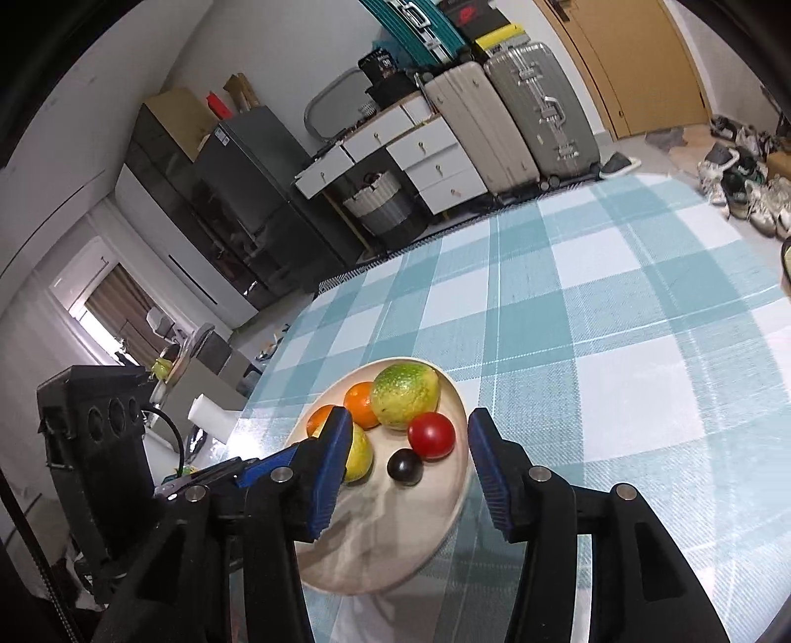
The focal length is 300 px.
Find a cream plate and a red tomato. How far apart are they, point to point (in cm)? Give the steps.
Cream plate: at (385, 528), depth ≈ 18.4 cm
Red tomato: at (432, 436), depth ≈ 18.6 cm
Gap in the image plane ≈ 7.6 cm
Depth gap = 18.6 - 18.4 = 0.2 cm
Distance = √(gap in the image plane² + depth gap²) = √(7.6² + 0.2²) = 7.6 cm
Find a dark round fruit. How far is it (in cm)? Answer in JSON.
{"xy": [405, 465], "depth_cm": 18.6}
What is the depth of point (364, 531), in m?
0.19
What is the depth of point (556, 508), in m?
0.06
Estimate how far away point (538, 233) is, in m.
0.31
